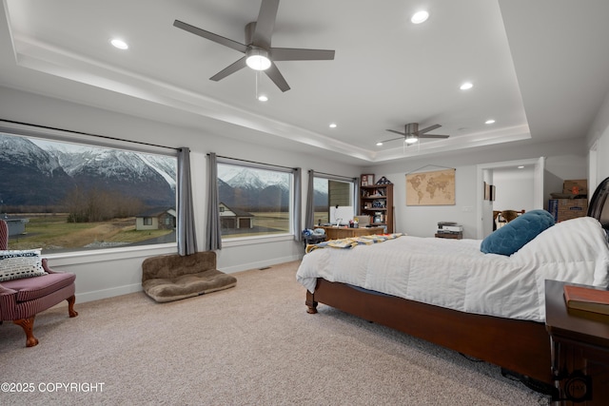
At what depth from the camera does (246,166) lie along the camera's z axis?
4844 millimetres

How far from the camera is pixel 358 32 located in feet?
6.98

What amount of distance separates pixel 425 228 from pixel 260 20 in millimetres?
5773

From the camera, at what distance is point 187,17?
200cm

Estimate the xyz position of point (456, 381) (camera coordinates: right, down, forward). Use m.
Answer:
(1.00, 1.17, 1.68)

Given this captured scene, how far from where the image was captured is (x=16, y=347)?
6.86ft

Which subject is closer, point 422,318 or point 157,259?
point 422,318

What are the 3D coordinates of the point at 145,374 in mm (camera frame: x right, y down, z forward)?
(-1098, 1180, 1769)

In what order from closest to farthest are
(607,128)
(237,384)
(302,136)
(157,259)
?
(237,384) < (607,128) < (157,259) < (302,136)

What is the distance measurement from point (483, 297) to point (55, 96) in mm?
4539

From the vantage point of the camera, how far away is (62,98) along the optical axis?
2.93 metres

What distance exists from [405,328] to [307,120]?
332 cm

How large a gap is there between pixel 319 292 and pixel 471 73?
284 centimetres

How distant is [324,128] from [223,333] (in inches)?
144

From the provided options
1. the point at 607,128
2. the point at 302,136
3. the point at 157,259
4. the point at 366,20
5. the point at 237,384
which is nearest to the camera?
the point at 237,384

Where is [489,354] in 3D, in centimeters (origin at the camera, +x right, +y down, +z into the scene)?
(122, 100, 170)

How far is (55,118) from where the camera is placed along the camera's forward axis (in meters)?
2.94

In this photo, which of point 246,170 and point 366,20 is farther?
point 246,170

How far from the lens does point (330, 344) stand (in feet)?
7.02

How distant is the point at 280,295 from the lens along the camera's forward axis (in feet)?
11.0

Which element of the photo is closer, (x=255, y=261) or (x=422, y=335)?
(x=422, y=335)

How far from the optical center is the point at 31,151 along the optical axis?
9.84 feet

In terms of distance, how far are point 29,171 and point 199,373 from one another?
316cm
